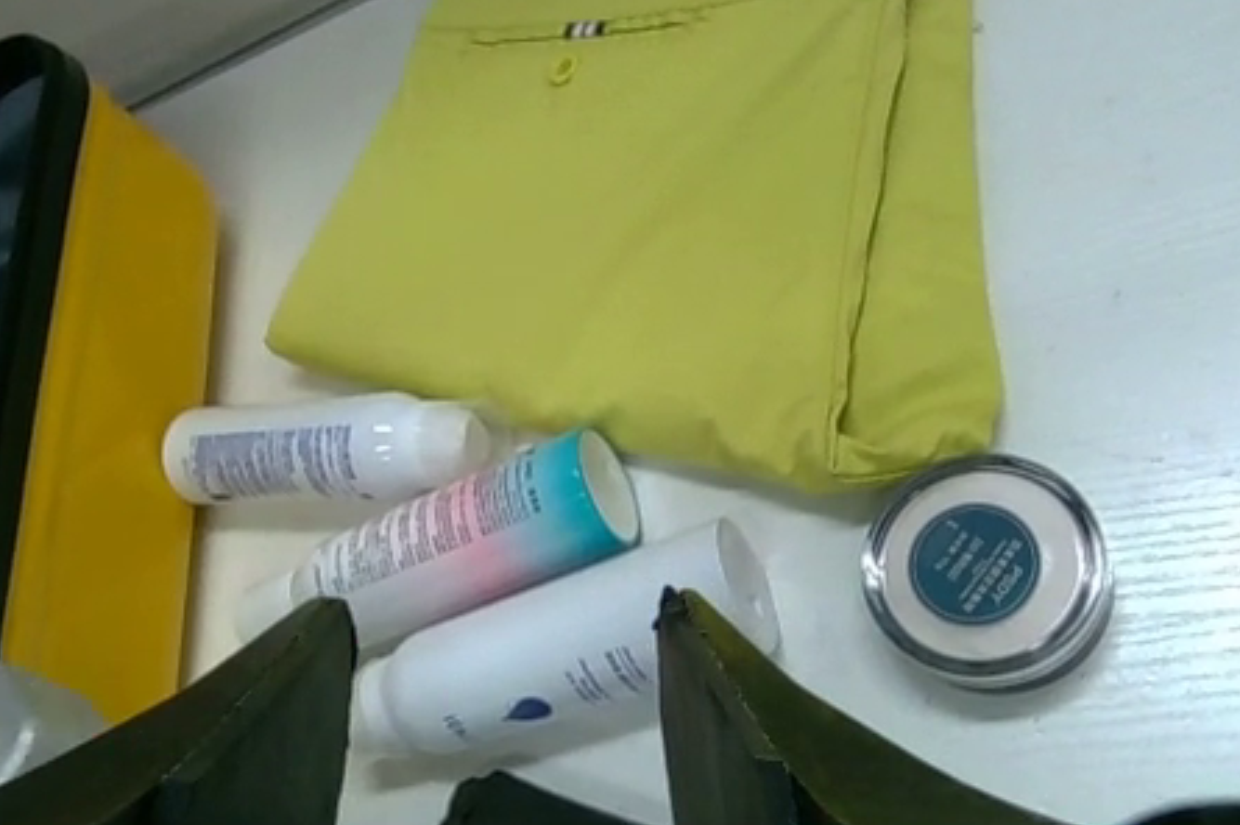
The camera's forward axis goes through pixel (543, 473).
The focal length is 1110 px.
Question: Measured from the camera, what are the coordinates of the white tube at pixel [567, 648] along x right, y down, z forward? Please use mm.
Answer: (7, 54, 341)

